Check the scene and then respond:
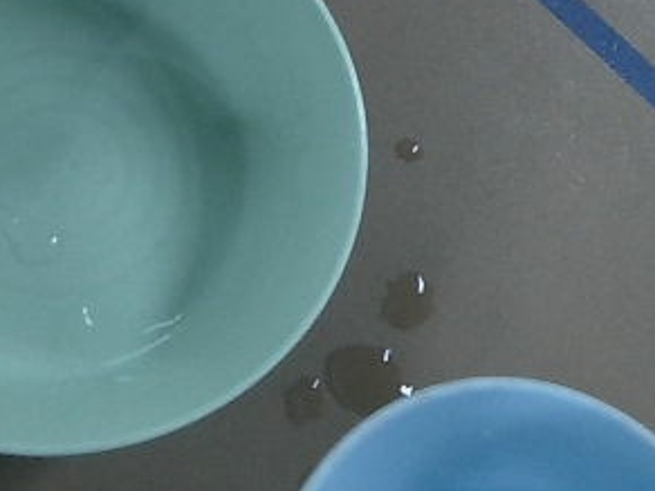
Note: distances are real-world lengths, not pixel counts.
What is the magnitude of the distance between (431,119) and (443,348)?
0.195 ft

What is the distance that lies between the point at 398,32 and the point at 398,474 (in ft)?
0.467

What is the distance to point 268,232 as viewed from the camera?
23.1 cm

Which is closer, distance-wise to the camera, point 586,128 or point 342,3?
point 342,3

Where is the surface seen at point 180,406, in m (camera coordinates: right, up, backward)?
(-0.028, -0.031, -0.203)

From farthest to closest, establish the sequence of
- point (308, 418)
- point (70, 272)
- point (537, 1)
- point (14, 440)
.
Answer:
point (537, 1) → point (308, 418) → point (70, 272) → point (14, 440)

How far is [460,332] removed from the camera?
0.271 metres

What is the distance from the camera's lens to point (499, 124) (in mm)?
274

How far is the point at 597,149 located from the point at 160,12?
0.128m

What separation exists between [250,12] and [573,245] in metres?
0.113

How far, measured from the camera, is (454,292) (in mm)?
270

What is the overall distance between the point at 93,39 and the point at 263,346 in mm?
82

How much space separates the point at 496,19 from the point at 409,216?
6.0cm

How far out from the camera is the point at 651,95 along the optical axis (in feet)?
0.957

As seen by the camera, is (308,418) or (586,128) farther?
(586,128)

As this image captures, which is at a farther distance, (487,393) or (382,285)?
(382,285)

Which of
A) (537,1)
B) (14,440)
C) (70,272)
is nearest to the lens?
(14,440)

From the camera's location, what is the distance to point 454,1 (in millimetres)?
269

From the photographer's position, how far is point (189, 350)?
22.3cm

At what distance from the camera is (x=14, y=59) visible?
229mm

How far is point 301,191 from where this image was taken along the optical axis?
0.748ft

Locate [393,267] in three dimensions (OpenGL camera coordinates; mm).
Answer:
(17, -6, -264)

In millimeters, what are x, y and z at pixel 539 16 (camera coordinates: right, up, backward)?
(58, 63, -279)
